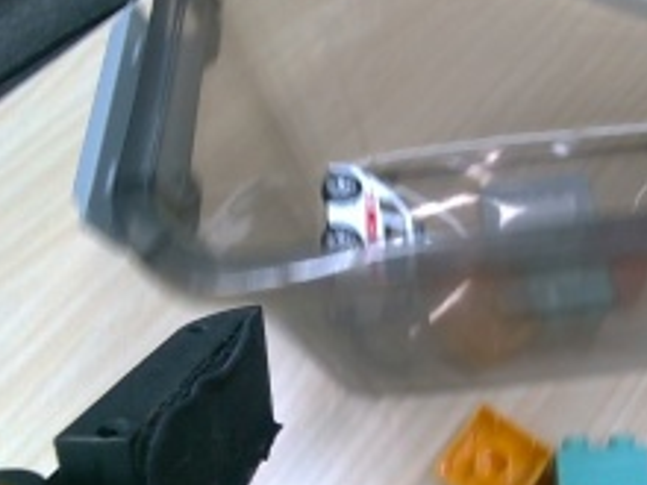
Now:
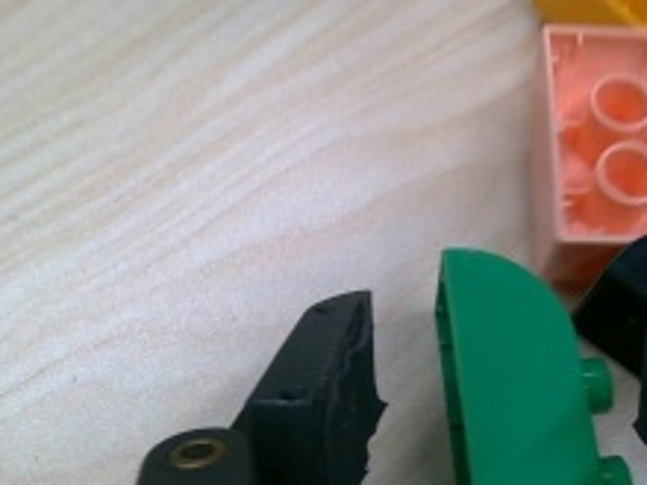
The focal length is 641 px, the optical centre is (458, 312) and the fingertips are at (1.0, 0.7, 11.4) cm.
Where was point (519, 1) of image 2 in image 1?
[426, 473]
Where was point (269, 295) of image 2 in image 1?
out of view
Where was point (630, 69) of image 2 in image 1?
out of view
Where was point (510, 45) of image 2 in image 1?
out of view
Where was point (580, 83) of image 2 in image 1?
out of view
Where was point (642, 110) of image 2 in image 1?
out of view
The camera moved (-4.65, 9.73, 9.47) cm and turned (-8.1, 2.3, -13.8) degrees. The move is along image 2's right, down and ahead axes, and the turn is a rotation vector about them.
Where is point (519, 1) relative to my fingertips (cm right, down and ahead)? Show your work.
Match in image 1: (426, 473)
Lens distortion: small
Without the rotation = (426, 473) rotated by (8.1, -2.3, 13.8) degrees = (375, 366)
Parallax in y = 366 - 1 = 365 px
Pixels from centre = 366 - 312 = 54 px
Depth = (focal length * move down - pixels from centre * move ahead) / parallax = (641 * 9.73 - 54 * 9.47) / 365 = (6236.93 - 511.38) / 365 = 5725.55 / 365 = 15.7 cm
Right of the camera = (x - centre x) * depth / focal length = (519 - 458) * 15.7 / 641 = 1.5 cm
Down from the camera = (y - centre y) * depth / focal length = (1 - 312) * 15.7 / 641 = -7.6 cm
From the fingertips = (right, down, depth) - fingertips = (1.5, -7.6, 15.7) - (1.0, 0.7, 11.4) = (0.5, -8.3, 4.3) cm
Between the fingers? no
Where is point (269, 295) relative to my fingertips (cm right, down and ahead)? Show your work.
Match in image 1: out of view, so can't triangulate
Depth ~ 13.2 cm
Right of the camera = (x - centre x) * depth / focal length = (269 - 458) * 13.2 / 641 = -3.9 cm
Down from the camera = (y - centre y) * depth / focal length = (295 - 312) * 13.2 / 641 = -0.4 cm
From the fingertips = (right, down, depth) - fingertips = (-3.9, -0.4, 13.2) - (1.0, 0.7, 11.4) = (-4.9, -1.1, 1.8) cm
Between the fingers? no
